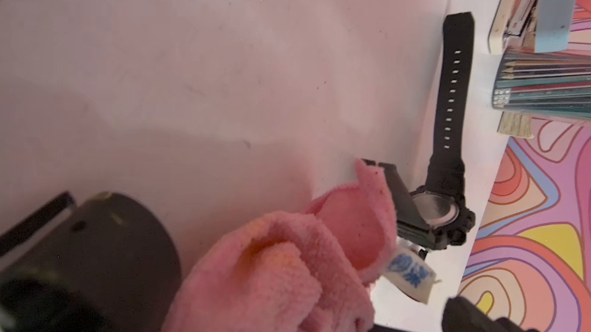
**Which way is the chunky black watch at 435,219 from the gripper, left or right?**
Right

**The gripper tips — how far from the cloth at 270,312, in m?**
0.012 m

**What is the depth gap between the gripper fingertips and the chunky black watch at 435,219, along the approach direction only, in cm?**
10.8 cm

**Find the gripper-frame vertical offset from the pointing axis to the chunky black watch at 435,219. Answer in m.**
Down: 0.057 m

